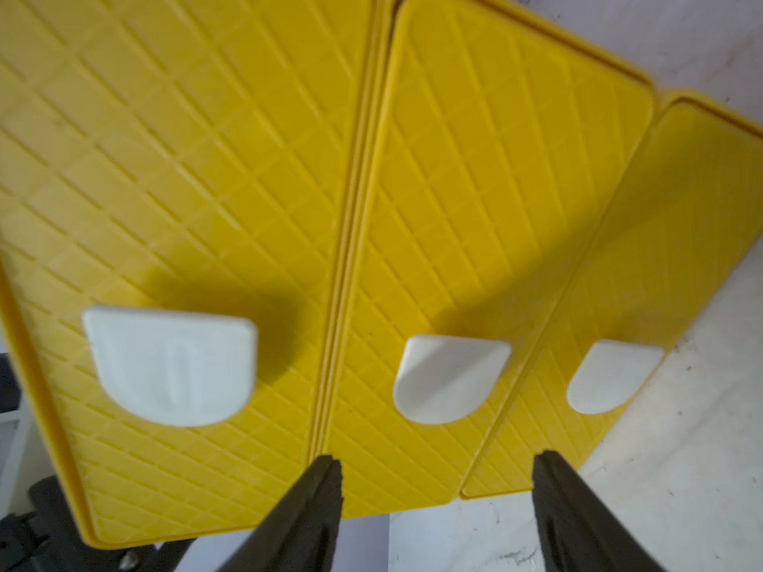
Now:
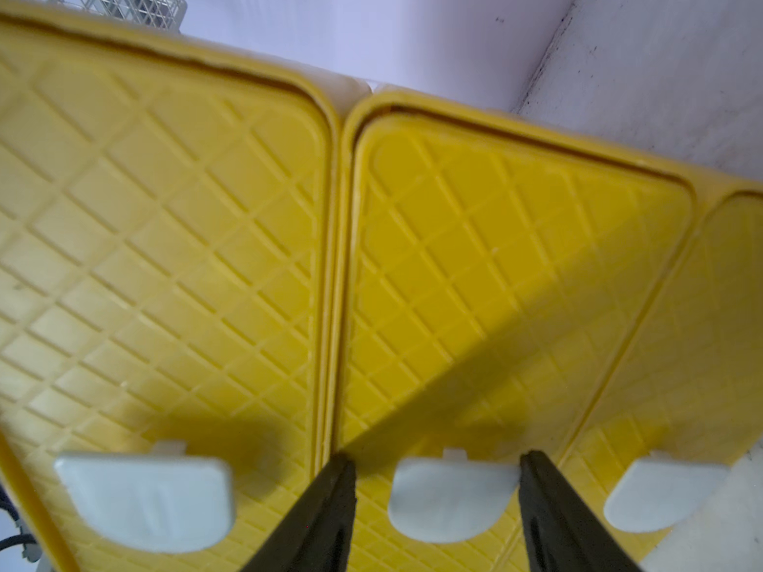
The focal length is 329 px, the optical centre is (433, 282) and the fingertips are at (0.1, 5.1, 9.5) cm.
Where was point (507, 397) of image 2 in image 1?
[500, 284]
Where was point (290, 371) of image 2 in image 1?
[315, 240]
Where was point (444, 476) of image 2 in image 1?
[447, 351]
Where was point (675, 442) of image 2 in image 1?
[623, 332]
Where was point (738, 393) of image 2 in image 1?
[673, 283]
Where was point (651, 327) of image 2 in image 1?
[613, 216]
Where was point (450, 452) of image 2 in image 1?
[452, 333]
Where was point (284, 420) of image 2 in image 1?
[303, 293]
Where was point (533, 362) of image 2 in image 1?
[524, 248]
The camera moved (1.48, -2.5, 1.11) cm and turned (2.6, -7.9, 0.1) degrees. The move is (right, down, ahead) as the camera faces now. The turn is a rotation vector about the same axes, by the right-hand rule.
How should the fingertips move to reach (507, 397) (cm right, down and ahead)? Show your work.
Same point in image 1: (500, 284)
Lens distortion: small
With the camera's turn undone = (500, 284) rotated by (-2.6, 7.9, -0.1) degrees = (549, 299)
Shift in y = 299 - 397 = -98 px
Pixels from centre = 299 - 282 = 17 px
Depth = (focal length × move down - pixels from centre × move ahead) / shift = (329 × (-2.5) - 17 × 1.11) / (-98) = (-822.5 - 18.87) / (-98) = -841.37 / (-98) = 8.6 cm
Right of the camera ≈ 1.9 cm
Down from the camera ≈ 2.8 cm
Offset = (right, down, depth) - fingertips = (1.9, 2.8, 8.6) - (0.1, 5.1, 9.5) = (1.8, -2.3, -0.9) cm
Between the fingers? no
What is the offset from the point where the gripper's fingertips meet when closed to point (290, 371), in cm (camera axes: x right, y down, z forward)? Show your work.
Same point in image 1: (315, 240)
Lens distortion: small
With the camera's turn undone = (315, 240) rotated by (-2.6, 7.9, -0.1) degrees = (364, 257)
Shift in y = 257 - 371 = -114 px
Pixels from centre = 257 - 282 = -25 px
Depth = (focal length × move down - pixels from centre × move ahead) / shift = (329 × (-2.5) - (-25) × 1.11) / (-114) = (-822.5 - (-27.75)) / (-114) = -794.75 / (-114) = 7.0 cm
Right of the camera = (x - centre x) × depth / focal length = (290 - 433) × 7.0 / 329 = -3.0 cm
Down from the camera = (y - centre y) × depth / focal length = (371 - 282) × 7.0 / 329 = 1.9 cm
Offset = (right, down, depth) - fingertips = (-3.0, 1.9, 7.0) - (0.1, 5.1, 9.5) = (-3.1, -3.2, -2.5) cm
Between the fingers? no
